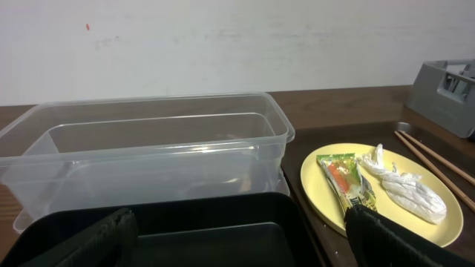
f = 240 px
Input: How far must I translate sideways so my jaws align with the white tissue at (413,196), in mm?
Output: Close to 210 millimetres to the right.
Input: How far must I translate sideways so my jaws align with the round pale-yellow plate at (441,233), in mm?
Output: Close to 223 millimetres to the right.
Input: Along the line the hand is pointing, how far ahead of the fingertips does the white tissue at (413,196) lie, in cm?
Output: Approx. 15.5 centimetres.
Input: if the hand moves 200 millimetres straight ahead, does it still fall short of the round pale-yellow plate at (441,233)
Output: no
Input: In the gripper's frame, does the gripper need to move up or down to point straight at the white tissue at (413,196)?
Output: Shift down.
